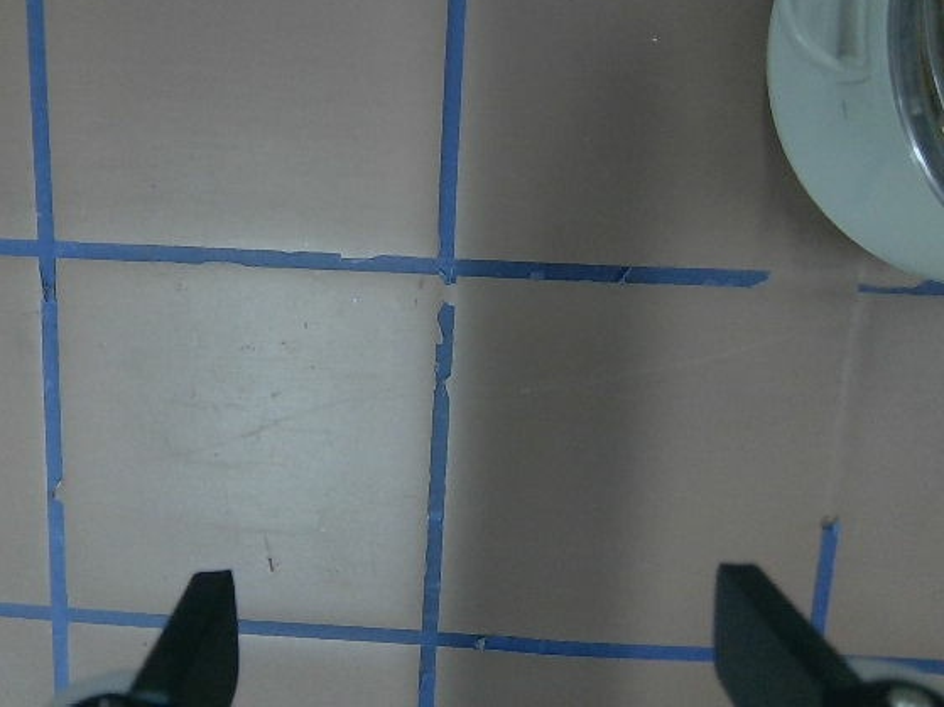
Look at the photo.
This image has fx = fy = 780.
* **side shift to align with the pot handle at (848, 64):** right by 17.8cm
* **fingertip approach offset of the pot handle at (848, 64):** 19.2cm
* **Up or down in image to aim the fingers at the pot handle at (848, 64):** up
